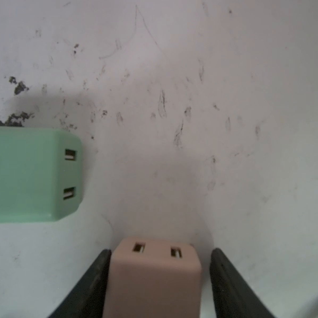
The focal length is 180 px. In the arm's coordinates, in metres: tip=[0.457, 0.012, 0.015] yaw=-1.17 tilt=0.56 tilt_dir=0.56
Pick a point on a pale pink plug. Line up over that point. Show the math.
Pale pink plug: pixel (155, 275)
Going straight down, the gripper lands at: (158, 257)
Gap right in the image ≈ 0.001 m
Gap up in the image ≈ 0.002 m
Image right, in the arm's axes = (cos(yaw), sin(yaw)) = (cos(-1.17), sin(-1.17)) = (0.390, -0.921)
Image up, in the arm's axes = (-sin(yaw), cos(yaw)) = (0.921, 0.390)
Move = gap right × image right + gap up × image up = 0.001 × (0.390, -0.921) + 0.002 × (0.921, 0.390) = (0.002, 0.000) m
New position = tip + move = (0.457, 0.012) + (0.002, 0.000) = (0.459, 0.012) m
Length of the move = √(0.002² + 0.000²) = 0.002 m
Already lined up (within 0.02 m)? 0.002 < 0.02, so yes
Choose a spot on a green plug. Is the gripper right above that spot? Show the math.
Green plug: pixel (17, 176)
Going straight down, the gripper lands at: (158, 257)
Gap right in the image ≈ -0.059 m
Gap up in the image ≈ 0.040 m
Image right, in the arm's axes = (cos(yaw), sin(yaw)) = (cos(-1.17), sin(-1.17)) = (0.390, -0.921)
Image up, in the arm's axes = (-sin(yaw), cos(yaw)) = (0.921, 0.390)
Move = gap right × image right + gap up × image up = -0.059 × (0.390, -0.921) + 0.040 × (0.921, 0.390) = (0.014, 0.070) m
New position = tip + move = (0.457, 0.012) + (0.014, 0.070) = (0.471, 0.082) m
Length of the move = √(0.014² + 0.070²) = 0.071 m
Lined up (within 0.02 m)? 0.071 ≥ 0.02, so no
